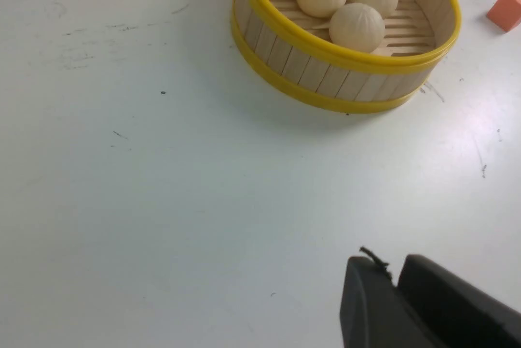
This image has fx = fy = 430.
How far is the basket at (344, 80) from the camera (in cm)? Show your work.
Real size ≈ 18.4 cm
Edge pixels: (243, 56), (443, 56)
Size in the image = 443 - 243 = 200 px
Depth = focal length × real size / size in the image = 430 × 18.4 / 200 = 39.6 cm
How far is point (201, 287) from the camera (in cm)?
30.3
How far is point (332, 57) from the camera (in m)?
0.368
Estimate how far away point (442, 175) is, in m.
0.403
